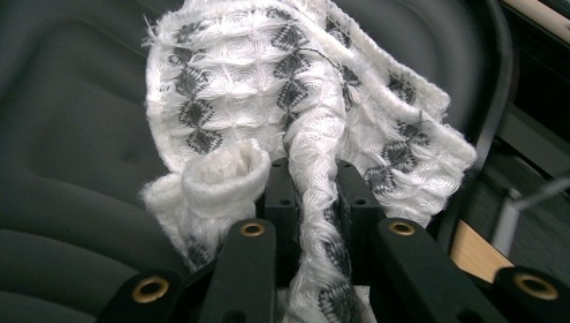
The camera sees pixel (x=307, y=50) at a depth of 0.126 m.
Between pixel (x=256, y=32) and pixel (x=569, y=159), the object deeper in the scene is pixel (x=569, y=159).
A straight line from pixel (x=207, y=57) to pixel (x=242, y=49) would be 0.016 m long.
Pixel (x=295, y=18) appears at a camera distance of 0.132 m.
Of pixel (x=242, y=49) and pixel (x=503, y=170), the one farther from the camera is pixel (x=503, y=170).
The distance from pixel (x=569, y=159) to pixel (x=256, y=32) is 1.689 m.
